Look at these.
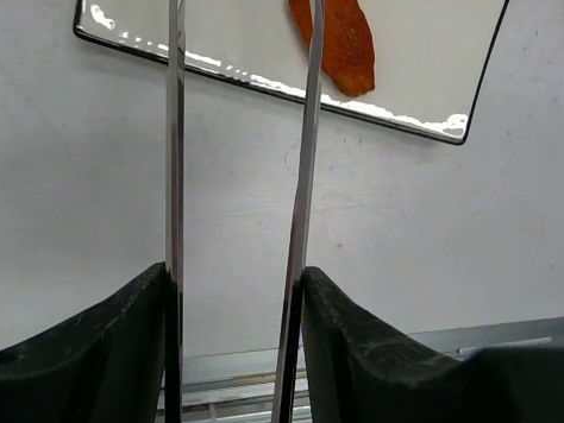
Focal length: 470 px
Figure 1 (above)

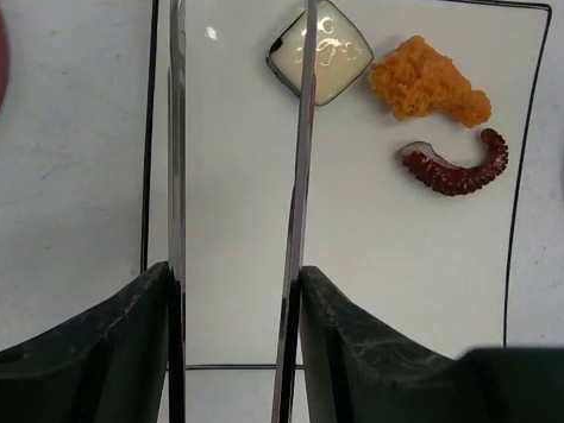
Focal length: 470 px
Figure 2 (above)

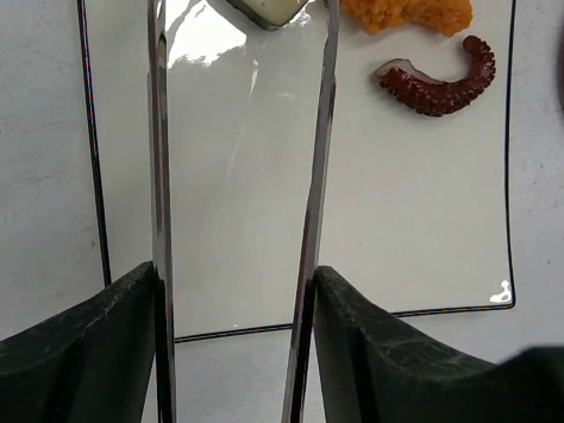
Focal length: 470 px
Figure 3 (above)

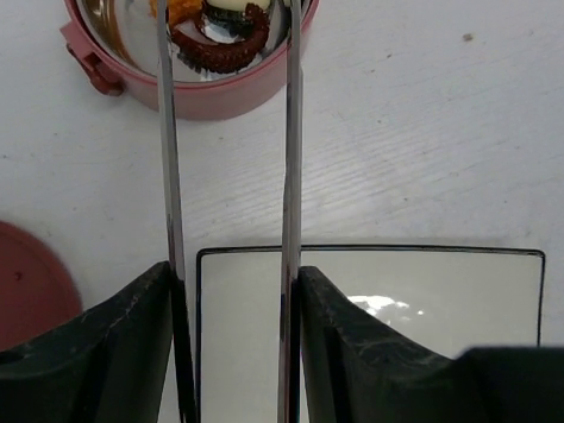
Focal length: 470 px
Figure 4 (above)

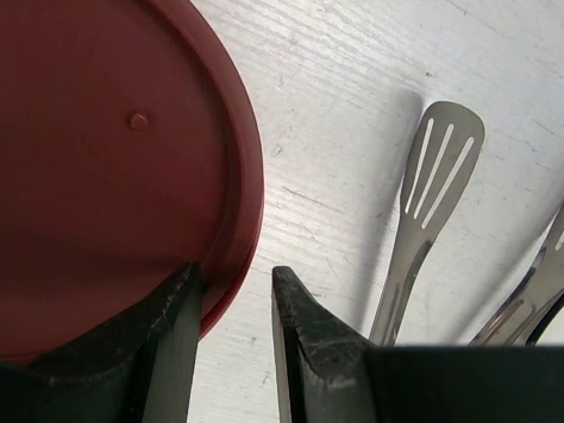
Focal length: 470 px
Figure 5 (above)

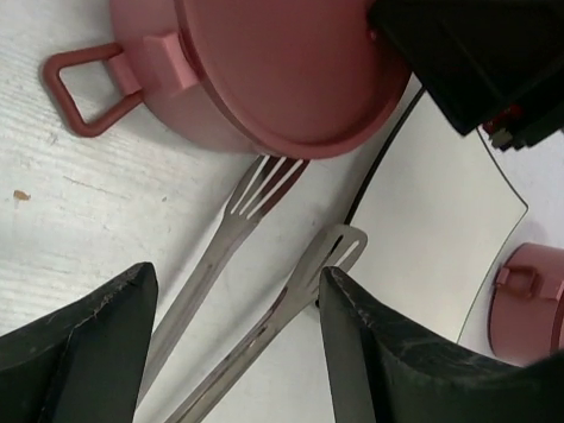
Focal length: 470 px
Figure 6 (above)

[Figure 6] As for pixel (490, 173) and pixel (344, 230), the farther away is pixel (490, 173).
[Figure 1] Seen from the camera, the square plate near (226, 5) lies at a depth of 23.7 centimeters.
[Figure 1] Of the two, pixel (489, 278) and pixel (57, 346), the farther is pixel (489, 278).
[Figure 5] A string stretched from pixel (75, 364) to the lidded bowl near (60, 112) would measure 7.5 centimeters.
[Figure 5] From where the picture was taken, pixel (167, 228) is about 14.2 centimeters away.
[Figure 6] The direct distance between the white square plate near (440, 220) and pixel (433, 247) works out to 2.5 centimeters.
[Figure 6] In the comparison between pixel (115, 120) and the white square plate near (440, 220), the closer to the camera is pixel (115, 120).
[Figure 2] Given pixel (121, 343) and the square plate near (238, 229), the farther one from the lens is the square plate near (238, 229).
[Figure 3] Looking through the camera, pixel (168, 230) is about 22.7 centimeters away.
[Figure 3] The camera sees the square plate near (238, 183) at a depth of 23.4 centimeters.
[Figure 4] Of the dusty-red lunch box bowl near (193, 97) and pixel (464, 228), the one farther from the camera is pixel (464, 228).
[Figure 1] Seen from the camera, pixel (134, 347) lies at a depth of 10.1 centimeters.
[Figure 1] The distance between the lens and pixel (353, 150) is 28.3 centimeters.
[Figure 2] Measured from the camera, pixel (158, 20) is 25.4 centimeters away.
